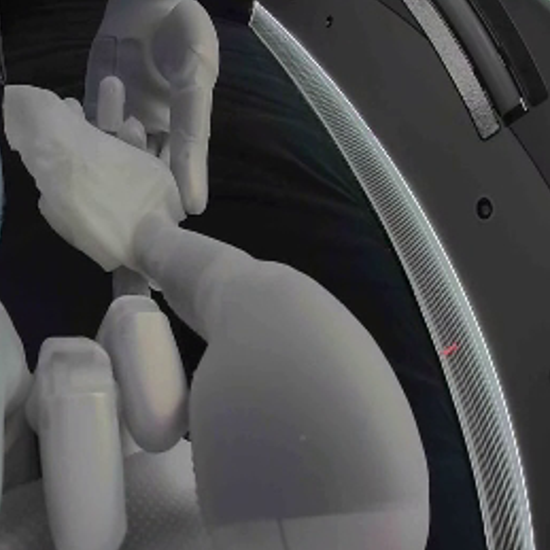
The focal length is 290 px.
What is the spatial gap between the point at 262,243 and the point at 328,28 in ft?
4.861

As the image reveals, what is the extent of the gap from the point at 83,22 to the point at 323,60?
4.933 feet

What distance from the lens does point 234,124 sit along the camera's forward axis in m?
1.233

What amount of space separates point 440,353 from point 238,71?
1571 millimetres

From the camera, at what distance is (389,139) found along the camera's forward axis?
4.712 ft

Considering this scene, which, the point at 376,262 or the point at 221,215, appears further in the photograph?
the point at 376,262

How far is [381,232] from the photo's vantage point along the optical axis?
1432 millimetres

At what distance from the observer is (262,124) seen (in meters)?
1.347

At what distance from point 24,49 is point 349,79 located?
1.778 metres

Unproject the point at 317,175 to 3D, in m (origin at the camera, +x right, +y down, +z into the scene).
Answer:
(0.212, -0.377, 1.361)

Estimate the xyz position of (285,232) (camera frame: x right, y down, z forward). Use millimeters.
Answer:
(41, -123, 1055)

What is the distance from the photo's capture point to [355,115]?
155.9 cm

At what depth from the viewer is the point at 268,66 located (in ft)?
5.884

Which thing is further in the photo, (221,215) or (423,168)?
(423,168)

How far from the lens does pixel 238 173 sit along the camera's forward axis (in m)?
1.080

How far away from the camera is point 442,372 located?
4.003 ft

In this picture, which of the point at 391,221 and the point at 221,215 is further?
the point at 391,221

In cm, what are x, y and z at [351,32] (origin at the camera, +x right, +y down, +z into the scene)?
(53.2, -116.5, 155.7)

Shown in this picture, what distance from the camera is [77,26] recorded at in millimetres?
1155

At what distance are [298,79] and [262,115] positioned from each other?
66.4cm

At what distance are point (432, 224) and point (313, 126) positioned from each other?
0.766 meters
